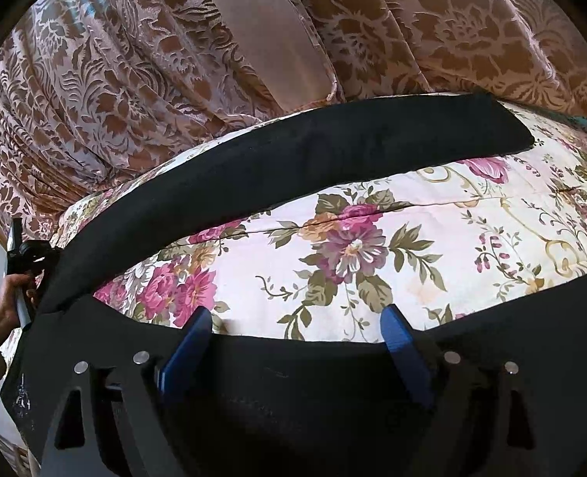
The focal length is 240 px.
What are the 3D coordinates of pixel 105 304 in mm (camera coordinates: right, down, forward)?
(-176, 60, 164)

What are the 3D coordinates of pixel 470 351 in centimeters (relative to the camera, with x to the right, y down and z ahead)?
(7.9, 4.9, 7.4)

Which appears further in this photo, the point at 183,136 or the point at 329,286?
the point at 183,136

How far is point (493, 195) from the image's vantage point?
0.433 ft

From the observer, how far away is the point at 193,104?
357 mm

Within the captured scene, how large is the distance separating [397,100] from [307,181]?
166mm

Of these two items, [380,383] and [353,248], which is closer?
[380,383]

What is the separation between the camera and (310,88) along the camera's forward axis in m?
0.311

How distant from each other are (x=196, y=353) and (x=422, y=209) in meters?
0.159

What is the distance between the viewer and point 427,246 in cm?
12.2

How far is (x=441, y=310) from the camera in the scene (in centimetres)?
9.5

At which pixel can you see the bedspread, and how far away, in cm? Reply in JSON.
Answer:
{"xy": [450, 239], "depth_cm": 12.1}

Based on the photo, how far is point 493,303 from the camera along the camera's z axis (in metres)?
0.086

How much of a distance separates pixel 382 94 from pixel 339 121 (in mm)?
241

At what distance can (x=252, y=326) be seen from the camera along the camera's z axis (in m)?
0.118

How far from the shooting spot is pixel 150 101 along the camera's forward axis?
1.062 feet

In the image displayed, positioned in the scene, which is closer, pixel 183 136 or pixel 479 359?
pixel 479 359

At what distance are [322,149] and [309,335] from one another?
147mm
